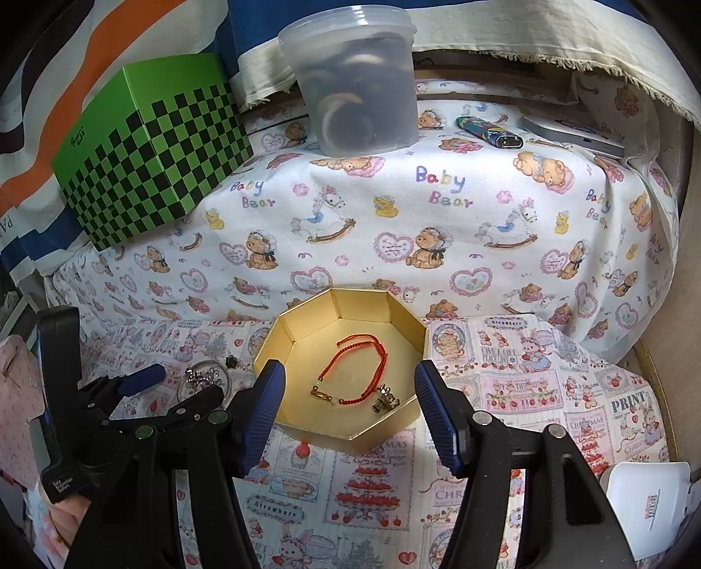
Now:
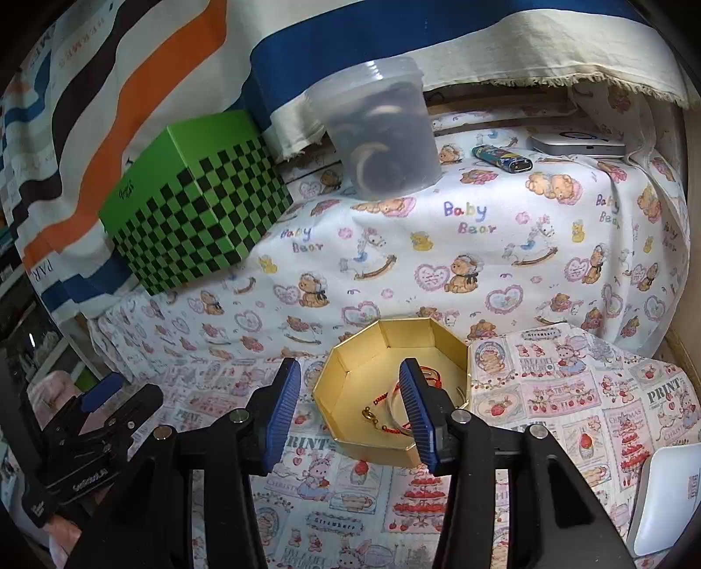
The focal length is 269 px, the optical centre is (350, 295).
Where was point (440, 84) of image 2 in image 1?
[432, 46]
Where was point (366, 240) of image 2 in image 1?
[323, 199]
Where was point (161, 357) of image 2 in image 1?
[111, 316]
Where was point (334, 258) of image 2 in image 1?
[286, 216]
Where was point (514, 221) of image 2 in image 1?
[494, 198]
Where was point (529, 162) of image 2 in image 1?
[520, 140]
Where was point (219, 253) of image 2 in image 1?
[163, 205]
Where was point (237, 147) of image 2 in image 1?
[198, 91]
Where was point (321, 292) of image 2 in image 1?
[269, 253]
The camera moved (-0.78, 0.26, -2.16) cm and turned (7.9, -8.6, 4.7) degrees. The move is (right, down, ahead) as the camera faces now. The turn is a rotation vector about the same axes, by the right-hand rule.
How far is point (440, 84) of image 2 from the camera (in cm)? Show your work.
Same point in image 1: (432, 46)
Lens distortion: too large to triangulate
Estimated depth ≈ 18.4 cm
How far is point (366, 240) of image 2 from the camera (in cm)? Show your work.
Same point in image 1: (323, 199)
Lens distortion: small
Corrected for the turn = (323, 199) rotated by (-7.9, 8.6, -4.7) degrees = (358, 240)
Shift in x = 358 - 366 = -8 px, too small to triangulate
Estimated depth ≈ 20.1 cm
